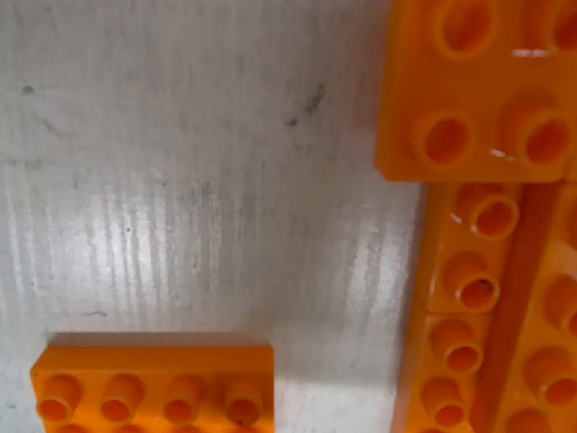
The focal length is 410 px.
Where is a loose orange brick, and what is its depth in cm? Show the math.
Pixel: (157, 407)
Opposite edges: (36, 403), (273, 404)
Size in pixels = √((273 - 36)² + (404 - 403)²) = 237 px
True size ≈ 6.2 cm
Depth = focal length · true size / size in pixels = 410 · 6.2 / 237 = 10.7 cm
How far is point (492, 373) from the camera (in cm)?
9.5
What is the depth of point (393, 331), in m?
0.11
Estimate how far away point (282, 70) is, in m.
0.09
